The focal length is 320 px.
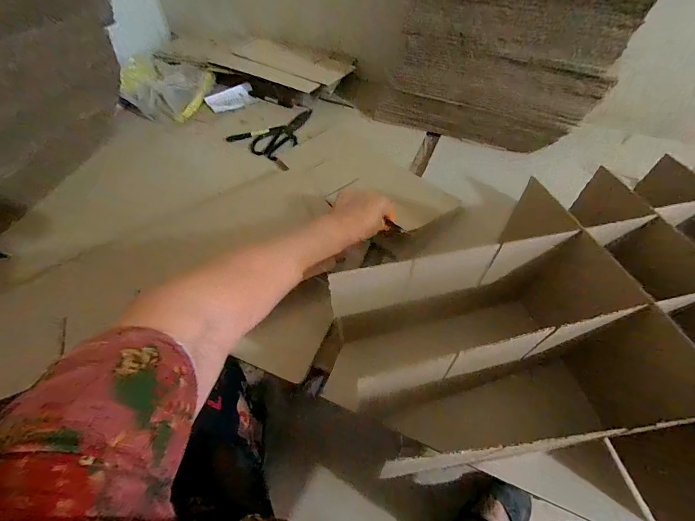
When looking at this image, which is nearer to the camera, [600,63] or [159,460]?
[159,460]

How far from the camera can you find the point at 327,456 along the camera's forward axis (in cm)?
74.0

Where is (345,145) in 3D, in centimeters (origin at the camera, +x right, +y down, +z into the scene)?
(-0.3, -26.0, 72.3)

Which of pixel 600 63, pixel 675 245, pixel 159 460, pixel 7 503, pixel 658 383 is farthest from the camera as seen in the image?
pixel 600 63

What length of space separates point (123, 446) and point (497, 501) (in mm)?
733

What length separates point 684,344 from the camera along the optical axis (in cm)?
27.6

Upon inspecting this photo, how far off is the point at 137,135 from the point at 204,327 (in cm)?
66.6

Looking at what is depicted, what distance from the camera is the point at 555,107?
57.5cm

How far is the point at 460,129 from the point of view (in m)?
0.692

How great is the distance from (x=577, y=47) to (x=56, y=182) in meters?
0.943

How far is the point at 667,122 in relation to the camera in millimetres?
646

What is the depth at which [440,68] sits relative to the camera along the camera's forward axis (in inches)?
24.40

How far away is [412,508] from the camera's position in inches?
24.88

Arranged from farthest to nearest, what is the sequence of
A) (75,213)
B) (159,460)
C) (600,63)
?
(75,213)
(600,63)
(159,460)

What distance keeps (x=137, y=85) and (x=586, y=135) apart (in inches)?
40.48

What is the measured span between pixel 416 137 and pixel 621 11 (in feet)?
1.244

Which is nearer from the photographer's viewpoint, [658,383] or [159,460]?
[159,460]

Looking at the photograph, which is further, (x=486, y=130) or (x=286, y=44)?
(x=286, y=44)

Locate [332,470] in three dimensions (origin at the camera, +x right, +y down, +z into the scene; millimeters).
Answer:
(-32, 479, 722)

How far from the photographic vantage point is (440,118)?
2.287 ft

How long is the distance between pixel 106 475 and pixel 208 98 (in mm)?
850

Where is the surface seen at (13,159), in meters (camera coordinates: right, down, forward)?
(-0.523, -0.158, 0.516)

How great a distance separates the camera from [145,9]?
2.690 feet
